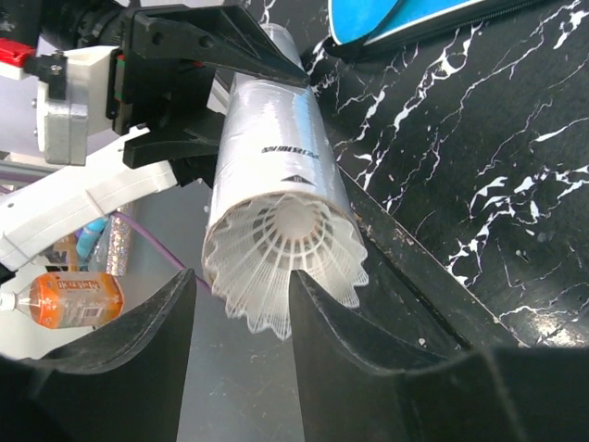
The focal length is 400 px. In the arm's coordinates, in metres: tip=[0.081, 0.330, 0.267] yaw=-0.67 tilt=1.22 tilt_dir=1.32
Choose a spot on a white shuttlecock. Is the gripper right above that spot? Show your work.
White shuttlecock: at (279, 235)
Spot straight below the gripper: (485, 286)
Offset right in the image ≈ -0.009 m
Offset up in the image ≈ 0.020 m
Image right, in the arm's axes = (cos(yaw), sin(yaw)) = (cos(-0.67), sin(-0.67)) = (0.784, -0.621)
Image up, in the arm's axes = (-sin(yaw), cos(yaw)) = (0.621, 0.784)
Move = offset right × image right + offset up × image up = -0.009 × (0.784, -0.621) + 0.020 × (0.621, 0.784) = (0.005, 0.021) m
Goal = tip + move = (0.081, 0.330) + (0.005, 0.021) = (0.086, 0.351) m
Distance to move = √(0.005² + 0.021²) = 0.022 m
Lined up (within 0.02 m)? 0.022 ≥ 0.02, so no
